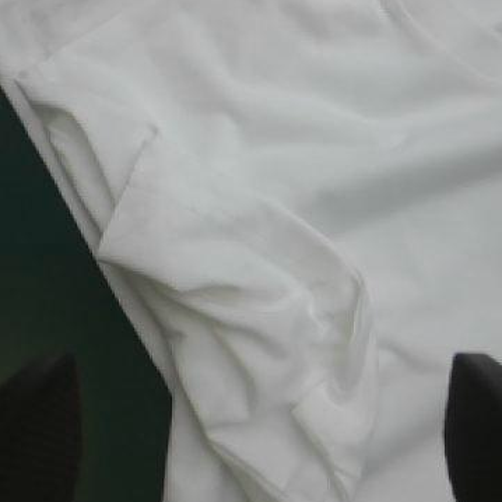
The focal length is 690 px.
Is the T-shirt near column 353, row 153 on the left or right of the gripper as seen in the photo? Right
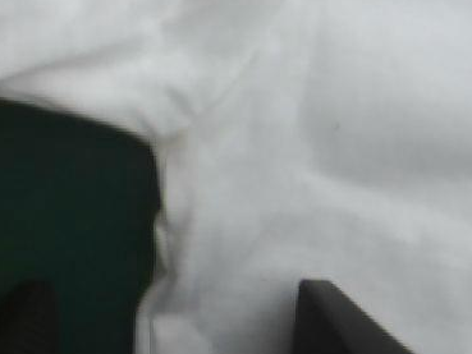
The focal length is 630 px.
Is the T-shirt near column 347, row 61 on the left or right of the gripper as seen in the photo? Right
